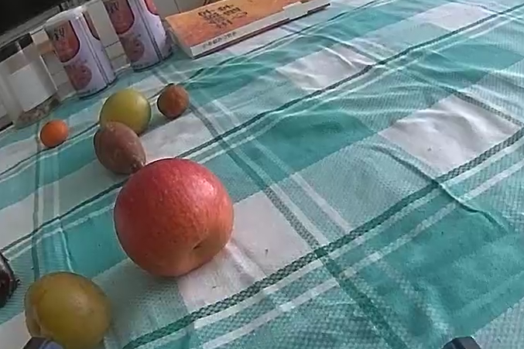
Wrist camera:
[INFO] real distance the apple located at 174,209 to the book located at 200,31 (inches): 17.1
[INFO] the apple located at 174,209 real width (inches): 2.6
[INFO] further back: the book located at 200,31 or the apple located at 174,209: book
